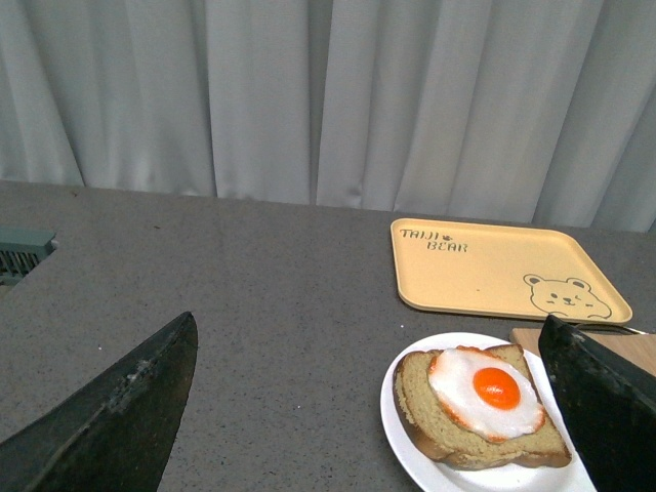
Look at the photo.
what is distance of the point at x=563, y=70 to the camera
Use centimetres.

59.7 cm.

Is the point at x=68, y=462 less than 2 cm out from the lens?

No.

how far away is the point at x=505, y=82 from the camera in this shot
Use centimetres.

61.7 cm.

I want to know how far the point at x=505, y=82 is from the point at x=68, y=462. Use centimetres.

70.0 cm.

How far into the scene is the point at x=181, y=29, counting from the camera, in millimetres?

613 mm.

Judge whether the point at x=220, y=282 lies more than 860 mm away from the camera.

No.

